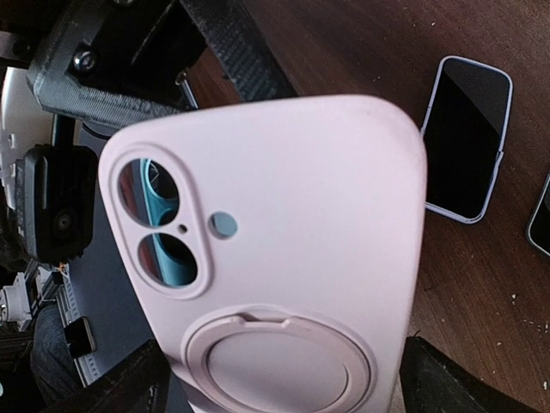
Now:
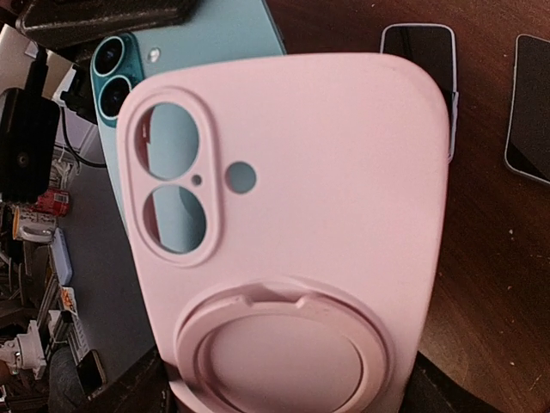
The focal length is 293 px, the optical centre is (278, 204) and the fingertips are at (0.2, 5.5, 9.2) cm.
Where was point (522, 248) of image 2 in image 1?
[519, 312]
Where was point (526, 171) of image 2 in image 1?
[541, 246]
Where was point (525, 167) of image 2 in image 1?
[542, 241]
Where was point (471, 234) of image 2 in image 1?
[479, 291]
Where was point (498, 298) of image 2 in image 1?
[487, 350]
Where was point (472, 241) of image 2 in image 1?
[478, 297]
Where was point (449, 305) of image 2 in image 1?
[444, 348]
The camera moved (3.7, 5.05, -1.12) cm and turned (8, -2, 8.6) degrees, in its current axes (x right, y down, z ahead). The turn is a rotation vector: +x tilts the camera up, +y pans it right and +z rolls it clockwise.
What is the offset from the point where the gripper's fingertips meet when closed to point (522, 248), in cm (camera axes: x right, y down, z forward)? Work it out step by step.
Same point in image 1: (519, 312)
Lens distortion: too large to triangulate
Depth by eye ≈ 17.2 cm
Right of the camera ≈ 19.2 cm
Down from the camera ≈ 3.4 cm
From the fingertips = (right, down, depth) − fingertips = (19.2, 3.4, 17.2) − (0.2, 5.5, 9.2) = (19.0, -2.1, 8.0) cm
Would the fingertips close on that exact spot? no
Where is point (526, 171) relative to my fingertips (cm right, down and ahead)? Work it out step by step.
Same point in image 1: (541, 246)
Lens distortion: too large to triangulate
Depth by eye ≈ 17.2 cm
Right of the camera ≈ 19.6 cm
Down from the camera ≈ -2.6 cm
From the fingertips = (right, down, depth) − fingertips = (19.6, -2.6, 17.2) − (0.2, 5.5, 9.2) = (19.4, -8.1, 8.0) cm
Would the fingertips close on that exact spot? no
